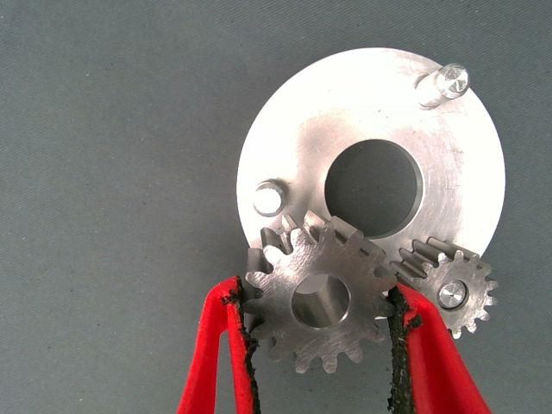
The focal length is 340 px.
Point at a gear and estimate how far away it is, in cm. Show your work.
Pixel: (321, 323)
Edge pixels: (317, 356), (322, 219)
Apparent size = √((322 - 317)² + (356 - 219)²) = 137 px
Real size ≈ 3.6 cm
Distance from the camera = focal length · real size / apparent size = 340 · 3.6 / 137 = 8.9 cm
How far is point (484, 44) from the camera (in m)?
0.17
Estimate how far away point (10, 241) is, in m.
0.17
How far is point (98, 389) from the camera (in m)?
0.18
